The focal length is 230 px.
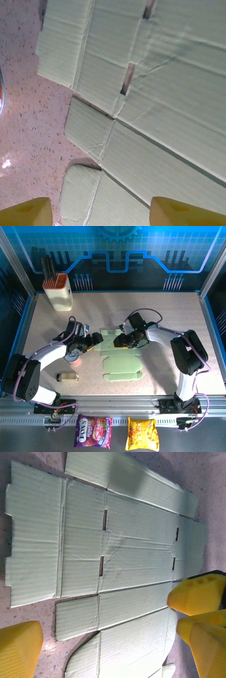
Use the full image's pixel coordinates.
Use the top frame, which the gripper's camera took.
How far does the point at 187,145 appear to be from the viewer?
0.125 metres

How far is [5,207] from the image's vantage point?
0.301 metres

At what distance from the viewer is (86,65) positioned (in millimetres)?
165

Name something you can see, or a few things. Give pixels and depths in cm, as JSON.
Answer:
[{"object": "paper box", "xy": [190, 97], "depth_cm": 12.1}]

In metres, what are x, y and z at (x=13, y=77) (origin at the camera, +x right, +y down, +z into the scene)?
(-0.104, -0.037, 0.235)

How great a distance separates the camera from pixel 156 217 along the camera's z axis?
8.4cm

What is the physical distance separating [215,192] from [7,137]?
0.752ft

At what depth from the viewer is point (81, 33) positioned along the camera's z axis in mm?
164

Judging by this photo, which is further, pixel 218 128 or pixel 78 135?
pixel 78 135

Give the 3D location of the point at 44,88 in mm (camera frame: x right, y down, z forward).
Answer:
(-61, -21, 203)

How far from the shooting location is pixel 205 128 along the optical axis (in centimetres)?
11.8

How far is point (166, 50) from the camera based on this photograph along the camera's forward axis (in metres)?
0.126

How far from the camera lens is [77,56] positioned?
17.0 cm

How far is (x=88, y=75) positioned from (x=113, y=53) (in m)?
0.026

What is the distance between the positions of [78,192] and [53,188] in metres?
0.040

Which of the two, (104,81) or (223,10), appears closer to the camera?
(223,10)

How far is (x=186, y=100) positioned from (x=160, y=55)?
0.029 meters

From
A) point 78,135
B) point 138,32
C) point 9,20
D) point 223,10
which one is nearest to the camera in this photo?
point 223,10
